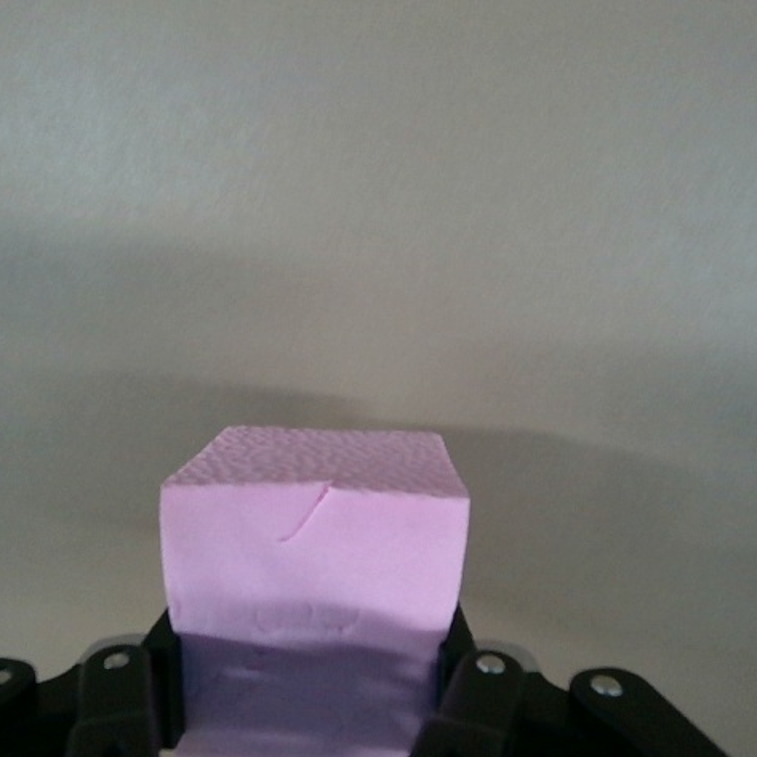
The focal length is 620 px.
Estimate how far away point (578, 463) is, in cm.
23.4
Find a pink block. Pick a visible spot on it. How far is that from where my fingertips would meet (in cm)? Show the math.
Where the fingertips would meet: at (319, 625), depth ~ 16.4 cm
Pink block: at (312, 543), depth ~ 12.1 cm
Ahead = object depth - fingertip depth = 12.1 - 16.4 = -4.3 cm
Right of the fingertips ~ 0.1 cm
Down from the fingertips ~ -3.2 cm
Straight-line distance = sqrt(ahead**2 + right**2 + down**2) = sqrt((-4.3)**2 + 0.1**2 + (-3.2)**2) = 5.4 cm
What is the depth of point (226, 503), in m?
0.12
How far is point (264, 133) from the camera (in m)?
0.22
